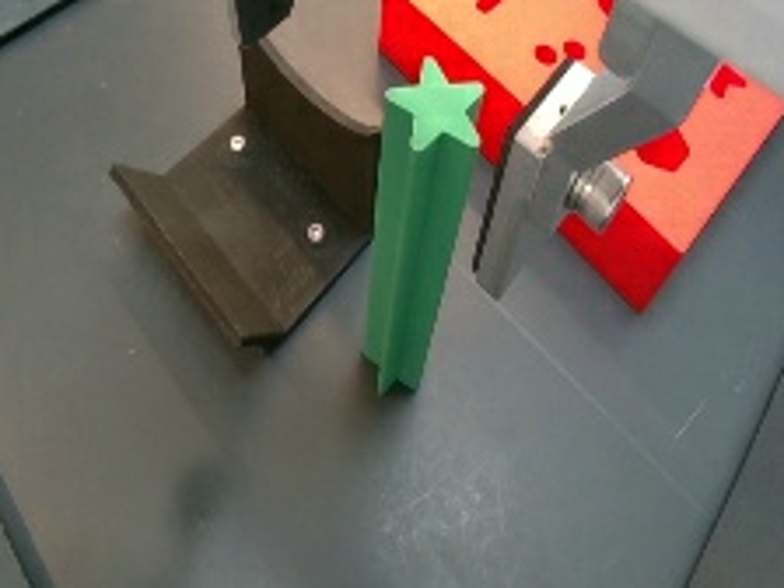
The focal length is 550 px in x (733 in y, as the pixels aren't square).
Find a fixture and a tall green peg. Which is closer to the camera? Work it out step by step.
Fixture: pixel (260, 218), depth ≈ 33.9 cm
Tall green peg: pixel (404, 253), depth ≈ 21.9 cm
Compare the depths: 21.9 < 33.9
Answer: tall green peg
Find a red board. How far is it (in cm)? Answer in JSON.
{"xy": [484, 29], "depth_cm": 35.6}
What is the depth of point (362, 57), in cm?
41.6
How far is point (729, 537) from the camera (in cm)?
25.6
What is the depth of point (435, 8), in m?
0.36
